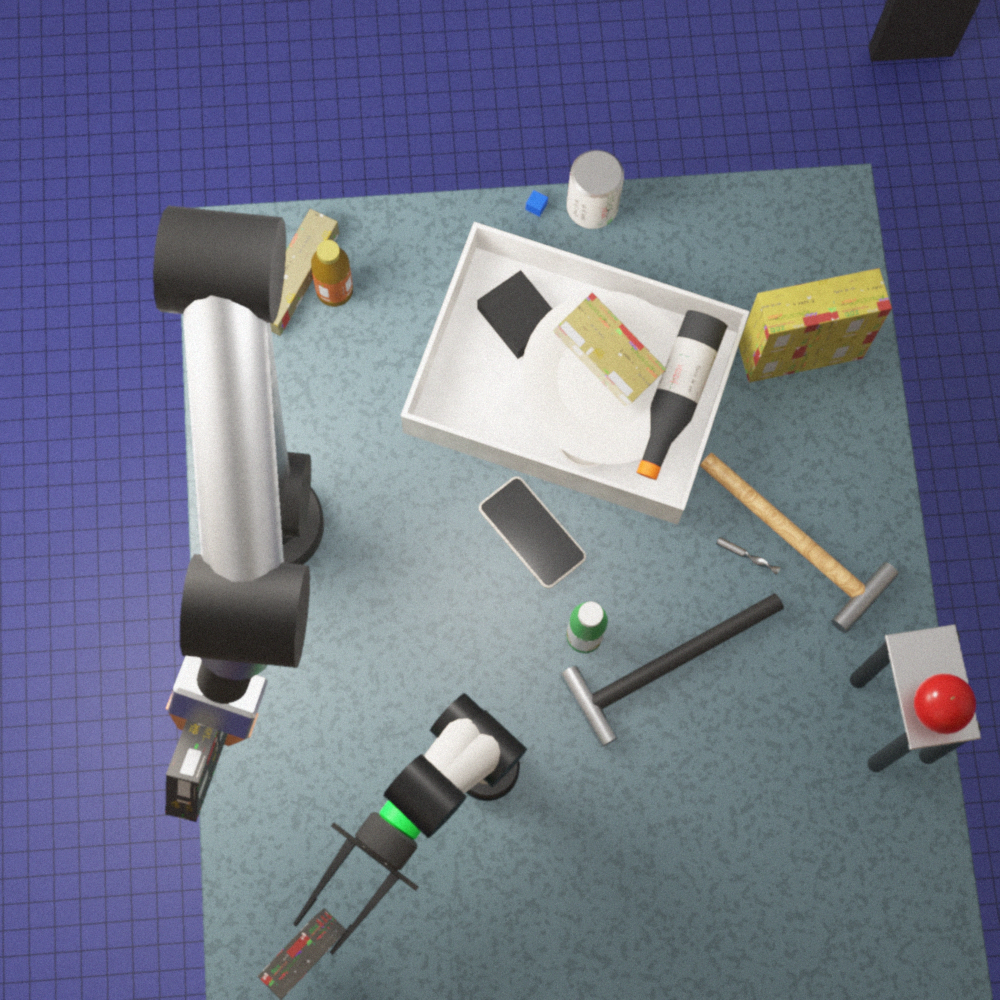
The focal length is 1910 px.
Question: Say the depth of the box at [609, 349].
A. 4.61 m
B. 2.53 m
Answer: B

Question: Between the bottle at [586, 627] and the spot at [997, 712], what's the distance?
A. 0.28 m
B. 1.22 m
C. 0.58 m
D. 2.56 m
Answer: B

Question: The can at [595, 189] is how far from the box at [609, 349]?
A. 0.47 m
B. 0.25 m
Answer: B

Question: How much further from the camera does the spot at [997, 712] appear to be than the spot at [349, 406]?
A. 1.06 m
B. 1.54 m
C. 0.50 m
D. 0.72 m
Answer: D

